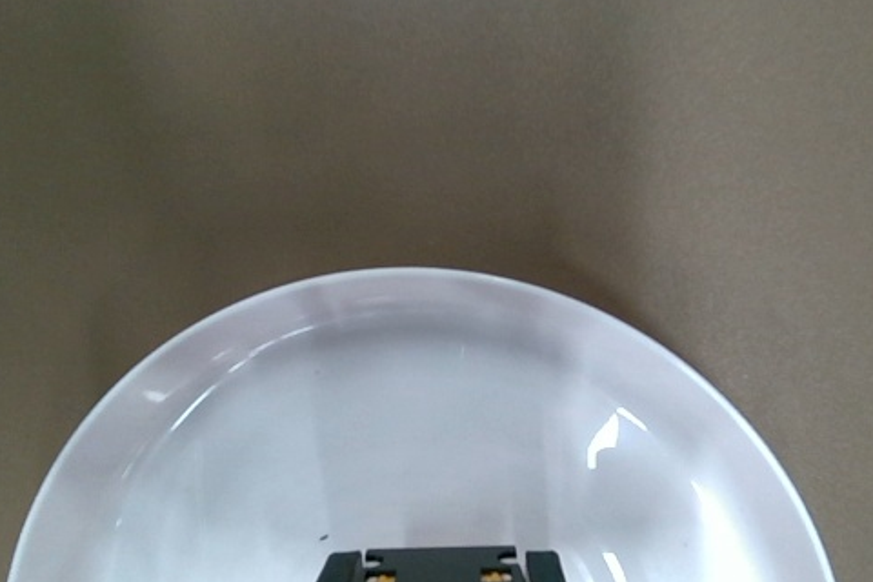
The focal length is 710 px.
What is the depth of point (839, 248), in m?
0.158
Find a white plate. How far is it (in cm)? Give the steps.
Position in the image: (386, 406)
Edge pixels: (37, 498), (796, 493)
Size in the image = sqrt((796 - 37)^2 + (498 - 493)^2) = 759 px
True size: about 16.4 cm
Distance from the camera = focal length * true size / size in the image = 710 * 16.4 / 759 = 15.3 cm
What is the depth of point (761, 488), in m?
0.151
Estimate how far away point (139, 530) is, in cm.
16.6
